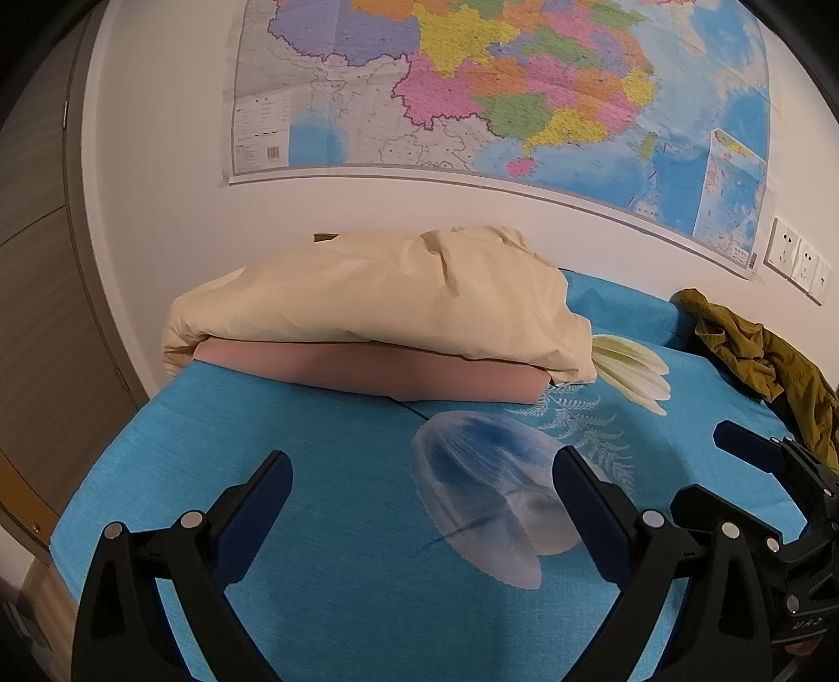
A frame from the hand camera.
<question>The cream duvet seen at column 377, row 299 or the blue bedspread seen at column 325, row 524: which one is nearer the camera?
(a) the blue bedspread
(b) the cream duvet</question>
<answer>(a) the blue bedspread</answer>
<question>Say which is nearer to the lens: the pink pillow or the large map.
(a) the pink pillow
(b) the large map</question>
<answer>(a) the pink pillow</answer>
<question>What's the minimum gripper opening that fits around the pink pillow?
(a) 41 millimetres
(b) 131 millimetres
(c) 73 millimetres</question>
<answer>(a) 41 millimetres</answer>
